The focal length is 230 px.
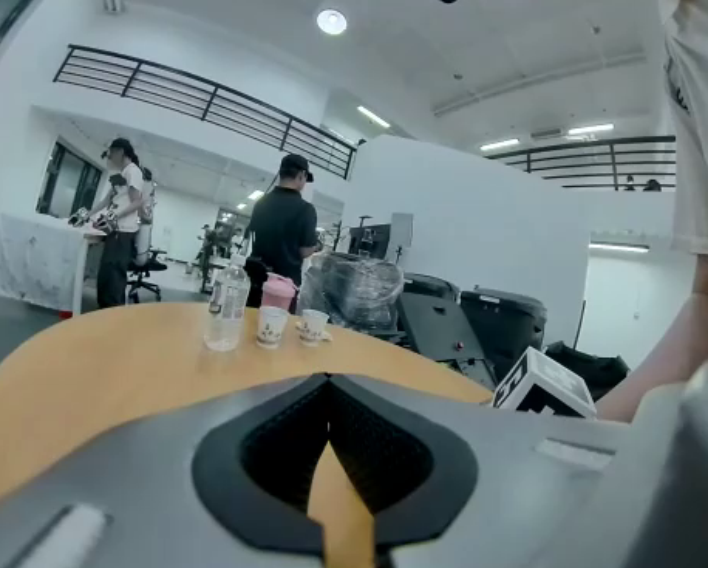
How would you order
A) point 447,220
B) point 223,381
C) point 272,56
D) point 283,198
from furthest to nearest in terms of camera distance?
point 272,56 > point 447,220 > point 283,198 > point 223,381

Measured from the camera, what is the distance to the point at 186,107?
2626 millimetres

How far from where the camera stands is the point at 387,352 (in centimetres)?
75.7

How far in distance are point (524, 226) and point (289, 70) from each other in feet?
16.69

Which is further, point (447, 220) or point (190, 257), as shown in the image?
point (190, 257)

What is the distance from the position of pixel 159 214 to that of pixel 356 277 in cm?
674.6

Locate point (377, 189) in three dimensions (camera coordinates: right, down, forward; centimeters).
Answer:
(41.0, -153.9, 363.0)

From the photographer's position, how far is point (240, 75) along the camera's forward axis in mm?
3009

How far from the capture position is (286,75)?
3551 mm

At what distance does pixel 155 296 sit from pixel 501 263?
413.1 cm

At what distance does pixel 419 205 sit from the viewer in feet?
9.66

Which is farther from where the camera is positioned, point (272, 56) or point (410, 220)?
point (272, 56)

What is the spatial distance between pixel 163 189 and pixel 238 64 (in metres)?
4.09

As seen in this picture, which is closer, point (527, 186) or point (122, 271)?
point (122, 271)

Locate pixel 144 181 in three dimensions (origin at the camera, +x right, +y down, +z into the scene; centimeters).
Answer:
(-168.3, -80.2, 134.7)

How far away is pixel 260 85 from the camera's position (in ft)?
10.81

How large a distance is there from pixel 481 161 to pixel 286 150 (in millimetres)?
3343

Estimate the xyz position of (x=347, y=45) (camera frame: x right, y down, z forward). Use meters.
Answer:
(-0.028, -5.218, 3.657)

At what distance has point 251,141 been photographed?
3.38 m

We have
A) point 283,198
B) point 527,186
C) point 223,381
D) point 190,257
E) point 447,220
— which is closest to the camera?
point 223,381

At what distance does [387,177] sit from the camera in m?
3.53

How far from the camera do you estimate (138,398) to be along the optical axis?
0.21 meters

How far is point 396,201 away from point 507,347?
2.56 m
